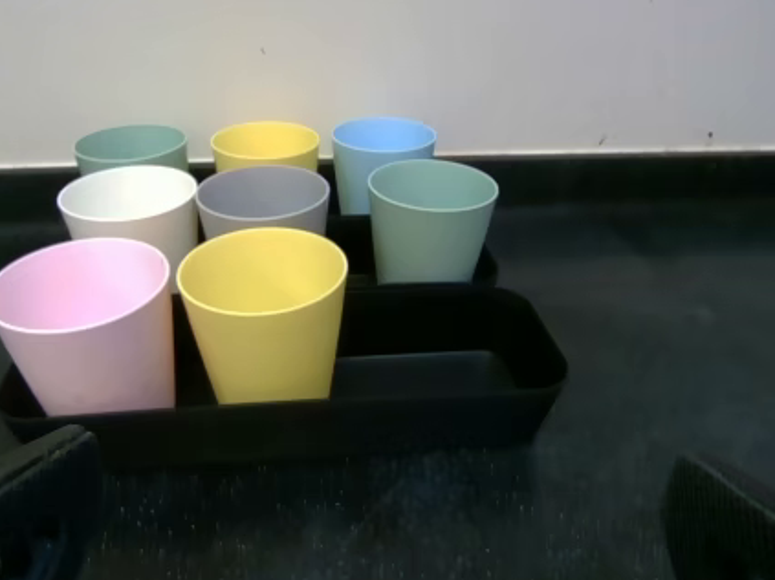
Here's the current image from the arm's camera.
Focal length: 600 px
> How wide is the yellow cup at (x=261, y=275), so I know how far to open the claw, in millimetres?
Approximately 63 mm.
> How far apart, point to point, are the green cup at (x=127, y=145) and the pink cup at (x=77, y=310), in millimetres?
Around 191 mm, point to point.
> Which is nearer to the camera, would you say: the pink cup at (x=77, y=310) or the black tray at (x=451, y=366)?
The closer one is the pink cup.
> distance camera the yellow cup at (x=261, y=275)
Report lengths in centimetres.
29.6 cm.
